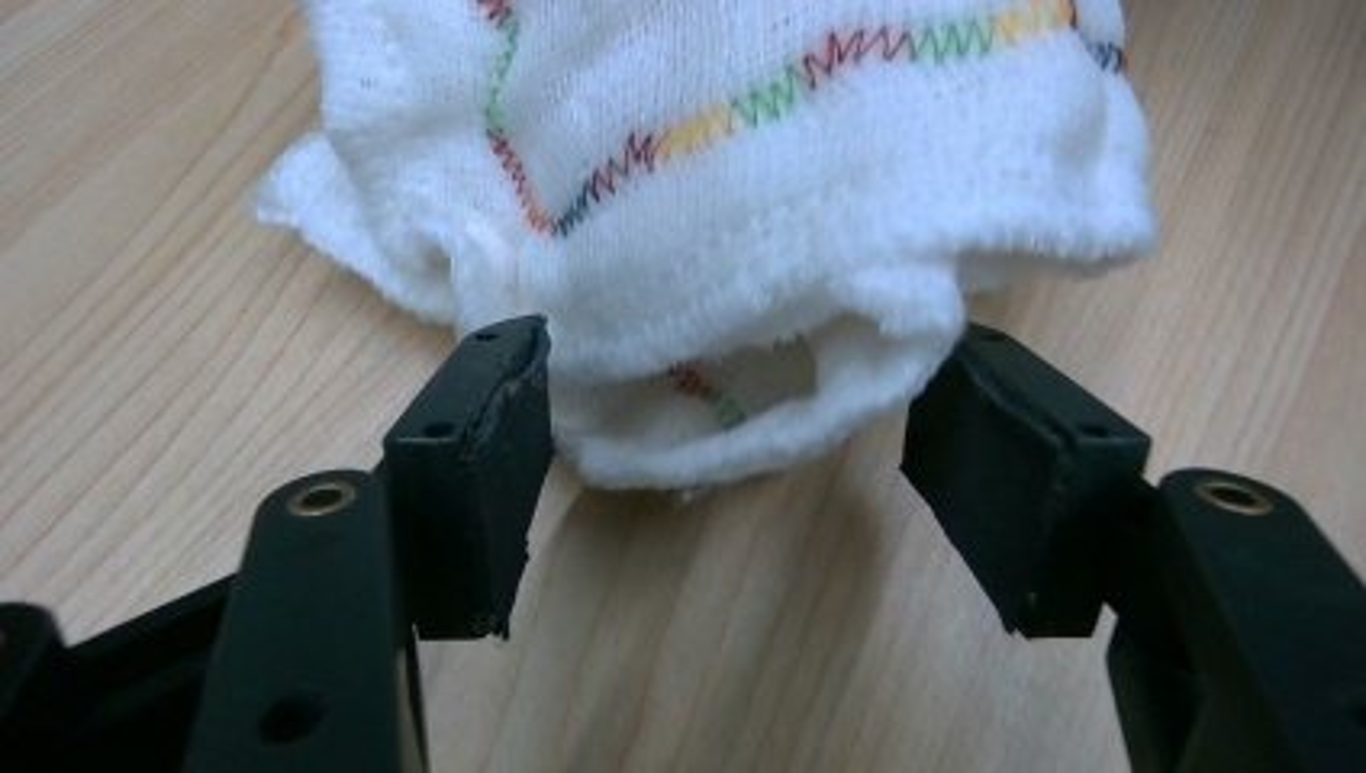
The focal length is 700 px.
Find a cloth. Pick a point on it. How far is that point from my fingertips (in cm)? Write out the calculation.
Where the fingertips would meet: pixel (714, 356), depth: about 10.8 cm
Cloth: pixel (732, 181), depth: about 8.5 cm
Forward = object depth - fingertip depth = 8.5 - 10.8 = -2.3 cm
Right of the fingertips: about 0.1 cm
Down from the fingertips: about -2.0 cm
Total distance = sqrt(forward^2 + right^2 + down^2) = sqrt((-2.3)^2 + 0.1^2 + (-2.0)^2) = 3.0 cm
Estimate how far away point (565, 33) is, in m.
0.098
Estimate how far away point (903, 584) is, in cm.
11.1
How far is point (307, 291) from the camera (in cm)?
13.2
